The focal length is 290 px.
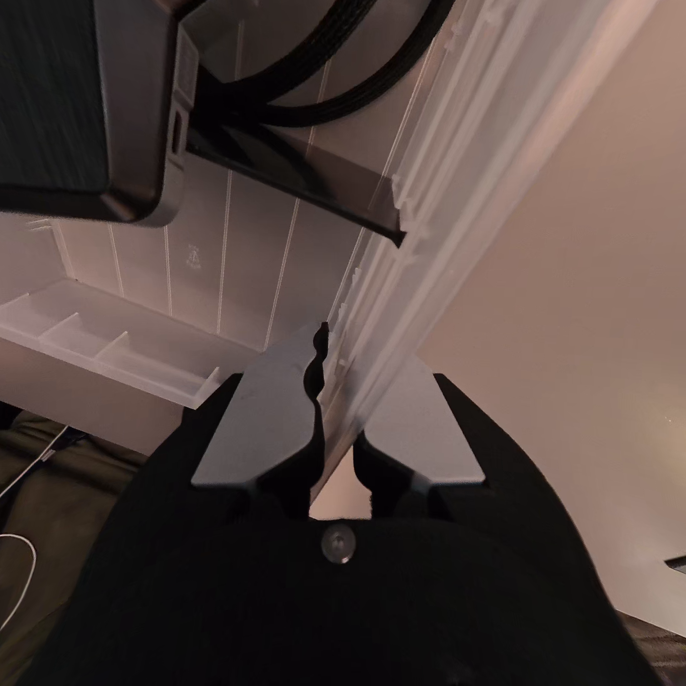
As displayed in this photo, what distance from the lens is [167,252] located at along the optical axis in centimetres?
17.2

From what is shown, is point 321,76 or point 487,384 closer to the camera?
point 321,76

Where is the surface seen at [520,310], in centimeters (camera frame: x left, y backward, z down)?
(-9.4, -15.3, -1.7)

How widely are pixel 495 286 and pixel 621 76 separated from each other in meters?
0.08

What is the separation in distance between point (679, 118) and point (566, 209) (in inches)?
1.51

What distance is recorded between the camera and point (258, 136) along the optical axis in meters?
0.11

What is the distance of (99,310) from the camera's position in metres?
0.19

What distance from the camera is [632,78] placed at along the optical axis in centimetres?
9.8

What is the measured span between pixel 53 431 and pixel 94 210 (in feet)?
1.64

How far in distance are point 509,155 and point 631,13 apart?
17mm

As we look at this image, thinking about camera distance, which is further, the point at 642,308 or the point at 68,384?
the point at 68,384

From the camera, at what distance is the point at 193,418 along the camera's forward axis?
0.08 metres

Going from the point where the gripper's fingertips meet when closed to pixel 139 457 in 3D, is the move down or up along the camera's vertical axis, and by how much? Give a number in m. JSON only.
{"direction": "down", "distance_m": 0.167}

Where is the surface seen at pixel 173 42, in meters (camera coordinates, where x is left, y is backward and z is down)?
(0.030, -0.050, -0.052)

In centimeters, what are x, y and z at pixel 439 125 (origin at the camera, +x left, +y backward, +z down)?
(-3.2, -9.7, -7.3)

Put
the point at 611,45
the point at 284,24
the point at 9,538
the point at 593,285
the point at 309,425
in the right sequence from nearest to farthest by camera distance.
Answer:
the point at 611,45
the point at 309,425
the point at 284,24
the point at 593,285
the point at 9,538

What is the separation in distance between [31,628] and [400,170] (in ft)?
1.77

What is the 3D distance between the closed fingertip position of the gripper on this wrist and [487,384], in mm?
108

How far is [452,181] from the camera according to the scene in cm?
5.9

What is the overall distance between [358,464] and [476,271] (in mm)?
116

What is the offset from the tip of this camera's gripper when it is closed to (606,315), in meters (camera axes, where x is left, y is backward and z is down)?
(-0.135, -0.001, -0.007)

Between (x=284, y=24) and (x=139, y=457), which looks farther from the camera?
(x=139, y=457)

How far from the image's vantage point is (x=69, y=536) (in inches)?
13.59

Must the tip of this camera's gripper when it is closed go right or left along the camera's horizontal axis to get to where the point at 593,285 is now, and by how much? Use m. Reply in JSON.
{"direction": "right", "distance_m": 0.122}

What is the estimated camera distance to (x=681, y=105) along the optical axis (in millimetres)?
100

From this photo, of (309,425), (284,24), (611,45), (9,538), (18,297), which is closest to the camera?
(611,45)

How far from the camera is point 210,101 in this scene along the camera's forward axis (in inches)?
4.67
